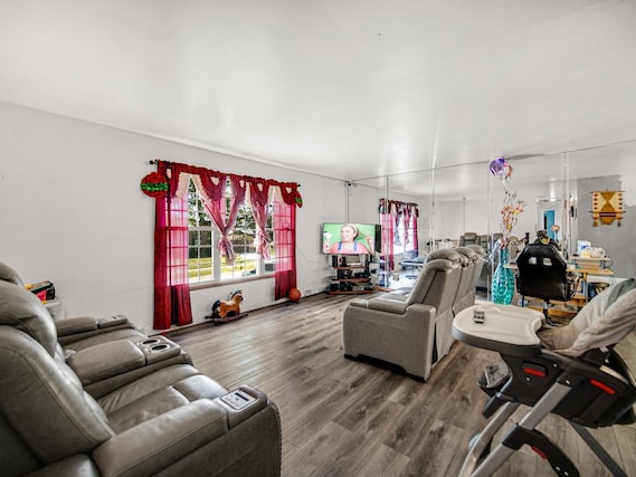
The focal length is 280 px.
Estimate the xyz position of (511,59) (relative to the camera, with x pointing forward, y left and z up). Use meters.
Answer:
(1.98, -1.33, 1.23)

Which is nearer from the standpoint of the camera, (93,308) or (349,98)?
(349,98)

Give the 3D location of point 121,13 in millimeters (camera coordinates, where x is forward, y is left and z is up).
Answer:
(1546, 1080, 1230)

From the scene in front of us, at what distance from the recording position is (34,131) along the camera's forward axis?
2750 millimetres

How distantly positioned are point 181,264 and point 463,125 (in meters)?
3.85

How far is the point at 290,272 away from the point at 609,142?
16.2ft

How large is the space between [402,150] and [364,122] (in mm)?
1307

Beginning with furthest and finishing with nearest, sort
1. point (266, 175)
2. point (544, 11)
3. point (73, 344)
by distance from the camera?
point (266, 175)
point (73, 344)
point (544, 11)

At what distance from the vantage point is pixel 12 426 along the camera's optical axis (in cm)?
71

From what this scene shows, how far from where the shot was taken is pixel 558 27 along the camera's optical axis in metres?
1.65

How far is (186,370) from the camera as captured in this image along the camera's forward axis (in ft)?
5.48

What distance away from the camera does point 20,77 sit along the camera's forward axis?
2181 millimetres

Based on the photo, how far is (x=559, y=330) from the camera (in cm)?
164

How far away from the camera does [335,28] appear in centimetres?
165

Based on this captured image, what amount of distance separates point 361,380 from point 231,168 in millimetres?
3461

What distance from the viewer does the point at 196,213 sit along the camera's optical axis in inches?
163

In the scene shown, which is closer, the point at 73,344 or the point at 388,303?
the point at 73,344

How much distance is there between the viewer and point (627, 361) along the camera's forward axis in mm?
2861

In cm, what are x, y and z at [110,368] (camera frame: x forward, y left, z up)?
(152, 112, -69)

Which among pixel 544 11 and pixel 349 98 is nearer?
pixel 544 11

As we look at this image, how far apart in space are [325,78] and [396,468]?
2604 mm

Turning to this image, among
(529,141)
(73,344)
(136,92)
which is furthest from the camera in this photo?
(529,141)

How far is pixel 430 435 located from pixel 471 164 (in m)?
4.49
